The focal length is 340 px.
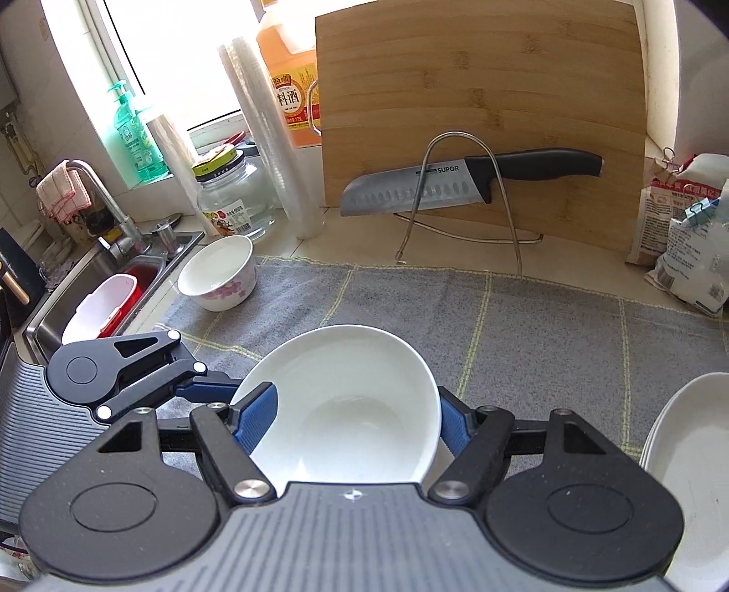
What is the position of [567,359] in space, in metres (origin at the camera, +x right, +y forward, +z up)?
(0.185, 0.248, -0.042)

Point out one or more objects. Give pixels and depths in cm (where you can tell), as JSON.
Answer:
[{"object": "wire stand", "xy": [418, 190]}, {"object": "sink", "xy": [91, 283], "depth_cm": 81.1}, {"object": "grey mat", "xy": [523, 328], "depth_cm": 28.2}]

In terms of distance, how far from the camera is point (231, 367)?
0.336 meters

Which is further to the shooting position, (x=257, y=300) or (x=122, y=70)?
(x=122, y=70)

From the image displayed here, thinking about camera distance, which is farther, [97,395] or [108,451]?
[97,395]

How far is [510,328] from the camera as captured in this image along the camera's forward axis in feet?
0.940

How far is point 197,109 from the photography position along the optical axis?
0.640 m

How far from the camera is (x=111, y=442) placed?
2.51 inches

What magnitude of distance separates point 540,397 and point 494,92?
0.897 feet

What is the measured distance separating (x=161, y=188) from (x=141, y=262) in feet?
0.617

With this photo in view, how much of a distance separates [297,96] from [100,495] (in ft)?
1.582

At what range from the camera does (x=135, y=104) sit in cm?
56.4

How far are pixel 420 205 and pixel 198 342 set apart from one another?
11.98 inches

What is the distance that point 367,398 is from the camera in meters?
0.156

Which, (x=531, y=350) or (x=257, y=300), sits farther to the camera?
(x=257, y=300)

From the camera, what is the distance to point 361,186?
1.203 ft

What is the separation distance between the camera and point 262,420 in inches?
4.50

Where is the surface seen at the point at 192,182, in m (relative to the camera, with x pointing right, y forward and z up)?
(-0.272, 0.500, 0.217)
